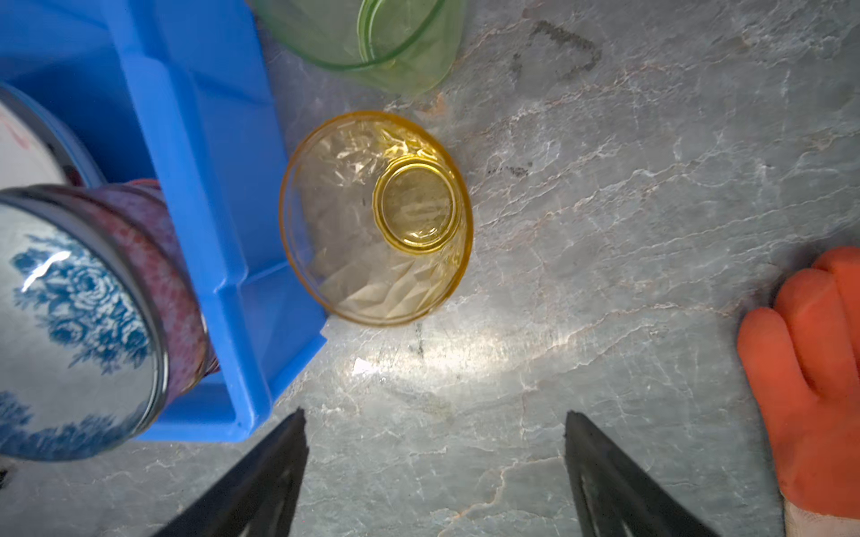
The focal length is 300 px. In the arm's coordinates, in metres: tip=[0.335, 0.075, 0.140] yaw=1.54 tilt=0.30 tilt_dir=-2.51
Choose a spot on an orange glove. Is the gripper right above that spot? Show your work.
Orange glove: pixel (784, 368)
Going straight down, the gripper lands at: (464, 289)
Offset right in the image ≈ 0.189 m
Offset up in the image ≈ -0.028 m
Image right, in the arm's axes = (cos(yaw), sin(yaw)) = (cos(1.54), sin(1.54)) = (0.031, 1.000)
Image up, in the arm's axes = (-sin(yaw), cos(yaw)) = (-1.000, 0.031)
Move = offset right × image right + offset up × image up = 0.189 × (0.031, 1.000) + (-0.028) × (-1.000, 0.031) = (0.034, 0.188) m
Goal = tip + move = (0.335, 0.075) + (0.034, 0.188) = (0.369, 0.263) m
Distance to move = √(0.034² + 0.188²) = 0.191 m
Lined up (within 0.02 m)? 0.191 ≥ 0.02, so no
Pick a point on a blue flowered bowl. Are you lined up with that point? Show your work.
Blue flowered bowl: pixel (85, 356)
Going straight down, the gripper lands at: (464, 289)
Offset right in the image ≈ -0.148 m
Offset up in the image ≈ 0.003 m
Image right, in the arm's axes = (cos(yaw), sin(yaw)) = (cos(1.54), sin(1.54)) = (0.031, 1.000)
Image up, in the arm's axes = (-sin(yaw), cos(yaw)) = (-1.000, 0.031)
Move = offset right × image right + offset up × image up = -0.148 × (0.031, 1.000) + 0.003 × (-1.000, 0.031) = (-0.008, -0.148) m
Goal = tip + move = (0.335, 0.075) + (-0.008, -0.148) = (0.327, -0.073) m
Distance to move = √((-0.008)² + (-0.148)²) = 0.148 m
Lined up (within 0.02 m)? 0.148 ≥ 0.02, so no
